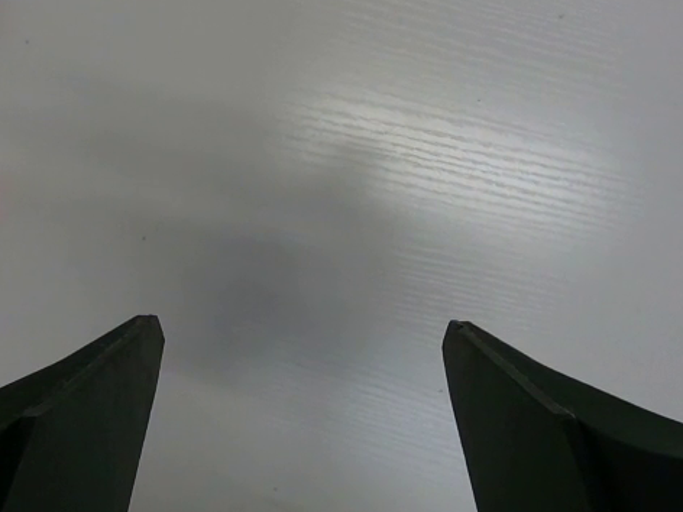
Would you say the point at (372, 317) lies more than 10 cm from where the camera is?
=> Yes
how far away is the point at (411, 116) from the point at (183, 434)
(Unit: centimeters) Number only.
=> 20.7
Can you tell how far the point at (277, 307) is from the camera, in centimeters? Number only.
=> 29.5
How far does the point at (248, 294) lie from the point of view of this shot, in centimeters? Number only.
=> 29.4
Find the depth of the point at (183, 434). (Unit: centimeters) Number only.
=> 30.7
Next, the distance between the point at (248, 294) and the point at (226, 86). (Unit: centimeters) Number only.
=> 10.6
